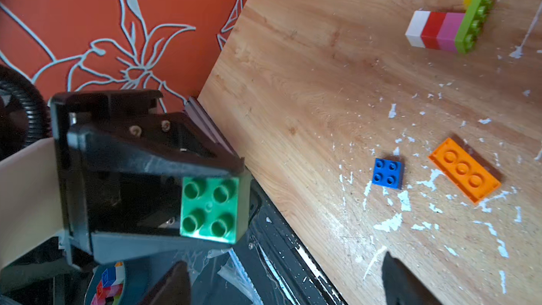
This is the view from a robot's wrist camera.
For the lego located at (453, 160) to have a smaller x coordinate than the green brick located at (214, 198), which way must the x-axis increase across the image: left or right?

left

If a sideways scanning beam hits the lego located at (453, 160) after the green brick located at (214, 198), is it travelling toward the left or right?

right

